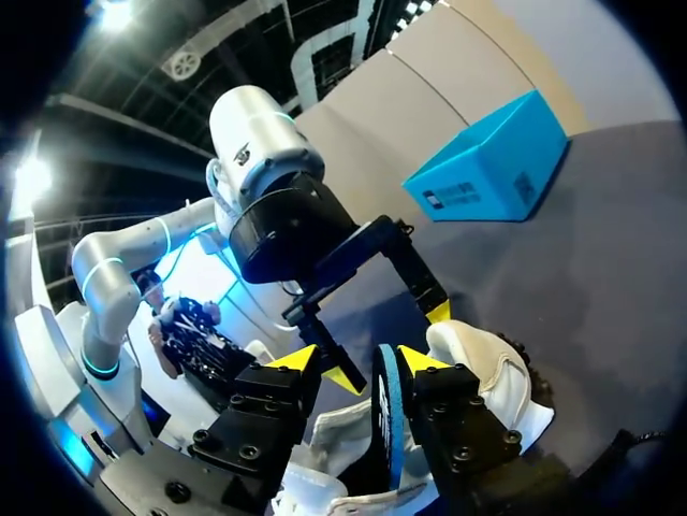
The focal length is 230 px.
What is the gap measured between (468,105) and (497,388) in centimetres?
216.7

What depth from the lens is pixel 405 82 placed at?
4.836ft

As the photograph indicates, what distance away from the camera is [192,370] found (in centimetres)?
102.1

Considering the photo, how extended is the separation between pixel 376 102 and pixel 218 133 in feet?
6.248

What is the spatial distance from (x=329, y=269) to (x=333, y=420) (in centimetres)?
11.3

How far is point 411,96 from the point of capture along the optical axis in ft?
5.007

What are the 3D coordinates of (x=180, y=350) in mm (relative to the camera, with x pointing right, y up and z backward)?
(-1101, -536, -1002)

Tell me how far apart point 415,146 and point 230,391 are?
2.303 meters

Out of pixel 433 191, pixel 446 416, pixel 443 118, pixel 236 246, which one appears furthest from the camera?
pixel 443 118

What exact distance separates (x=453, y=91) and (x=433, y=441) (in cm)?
221.2

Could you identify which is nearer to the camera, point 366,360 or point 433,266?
point 366,360

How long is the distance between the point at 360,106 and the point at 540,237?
1935mm

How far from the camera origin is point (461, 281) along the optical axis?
1.077 ft

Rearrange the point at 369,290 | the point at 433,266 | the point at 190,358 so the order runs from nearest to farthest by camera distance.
the point at 433,266 < the point at 369,290 < the point at 190,358

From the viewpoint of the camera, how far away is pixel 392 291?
497 mm

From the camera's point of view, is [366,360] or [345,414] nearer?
[345,414]

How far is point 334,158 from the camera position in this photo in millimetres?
1742

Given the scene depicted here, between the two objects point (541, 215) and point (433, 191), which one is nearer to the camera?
point (541, 215)

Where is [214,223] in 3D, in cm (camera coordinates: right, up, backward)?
(-40.5, 11.6, -53.4)

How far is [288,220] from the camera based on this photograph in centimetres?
11.6

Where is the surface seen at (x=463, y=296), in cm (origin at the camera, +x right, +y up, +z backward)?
(15.1, -4.6, -29.9)

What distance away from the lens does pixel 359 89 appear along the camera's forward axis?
155.8cm

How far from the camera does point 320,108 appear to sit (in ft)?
5.409
